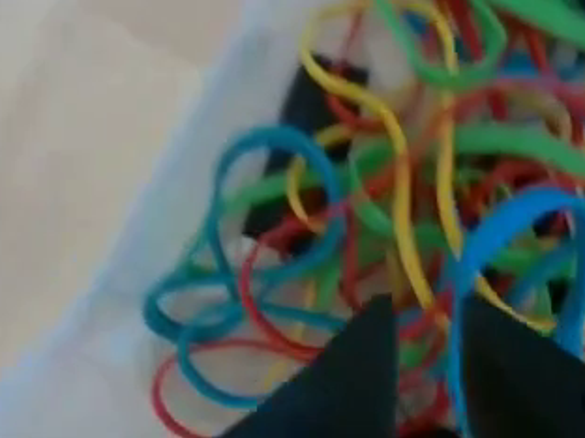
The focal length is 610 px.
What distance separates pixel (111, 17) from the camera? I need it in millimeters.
About 172 millimeters from the camera.
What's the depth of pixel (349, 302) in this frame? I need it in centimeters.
About 14.6 centimeters from the camera.
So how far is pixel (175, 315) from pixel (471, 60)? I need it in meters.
0.102 meters
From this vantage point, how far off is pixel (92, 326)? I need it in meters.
It's 0.173 meters away.
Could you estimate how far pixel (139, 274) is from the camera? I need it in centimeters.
17.3 centimeters from the camera.
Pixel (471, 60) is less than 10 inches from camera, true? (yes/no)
Yes
